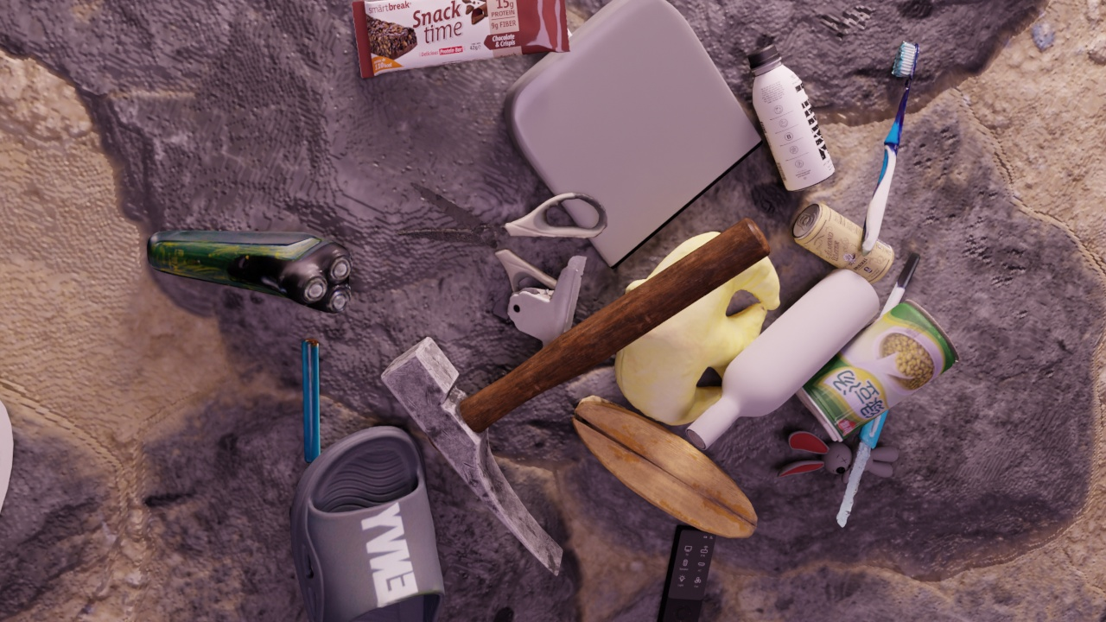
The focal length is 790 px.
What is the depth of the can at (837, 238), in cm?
67.1
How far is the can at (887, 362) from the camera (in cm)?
67.1
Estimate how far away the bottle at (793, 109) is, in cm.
64.1
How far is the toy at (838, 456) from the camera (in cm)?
71.2
